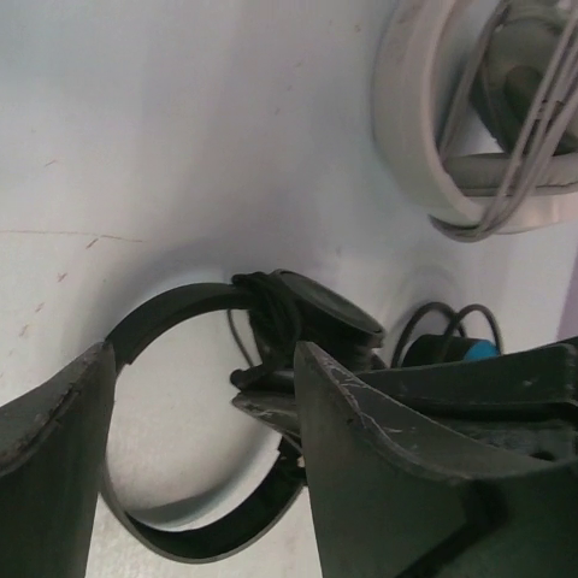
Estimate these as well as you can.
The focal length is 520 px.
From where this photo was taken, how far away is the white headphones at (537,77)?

It's roughly 35.8 centimeters from the lens.

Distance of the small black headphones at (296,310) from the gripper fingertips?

The small black headphones at (296,310) is 11.0 centimeters away.

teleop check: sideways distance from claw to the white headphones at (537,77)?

I'd say 23.0 centimeters right.

